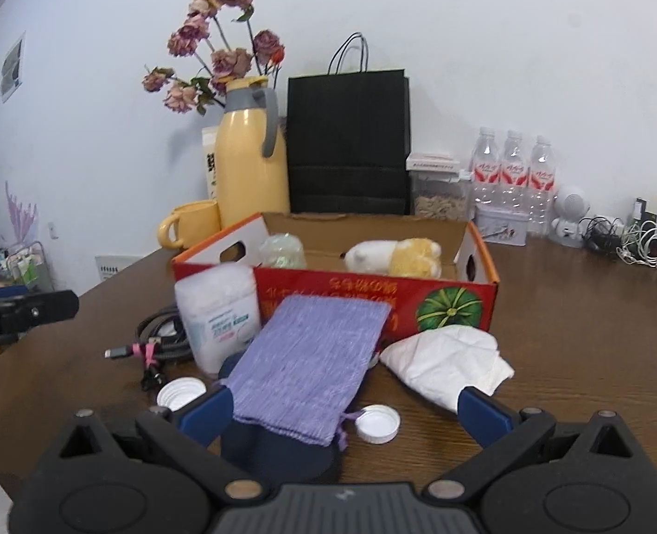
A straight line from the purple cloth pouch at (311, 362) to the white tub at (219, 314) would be 0.088 metres long.
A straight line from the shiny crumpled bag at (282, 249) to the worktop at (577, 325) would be 0.380 metres long.
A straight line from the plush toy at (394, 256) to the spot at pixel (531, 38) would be 0.639 metres long.
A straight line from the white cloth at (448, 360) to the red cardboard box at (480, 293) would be 0.069 metres long.
